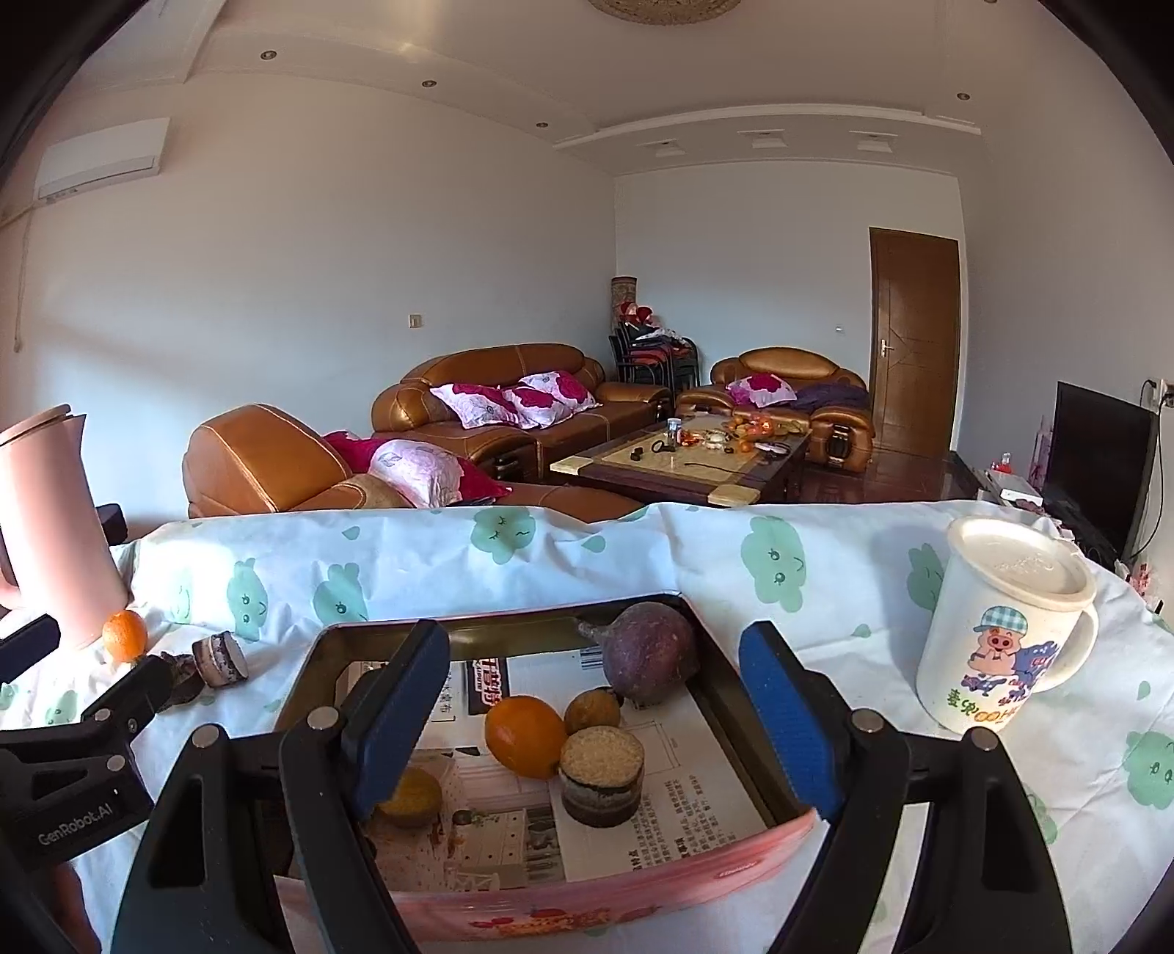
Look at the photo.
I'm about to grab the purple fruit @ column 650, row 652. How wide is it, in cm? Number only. 4.8
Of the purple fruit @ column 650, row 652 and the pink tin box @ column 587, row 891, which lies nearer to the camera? pink tin box
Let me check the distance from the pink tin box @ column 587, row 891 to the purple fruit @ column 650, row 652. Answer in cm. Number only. 11.8
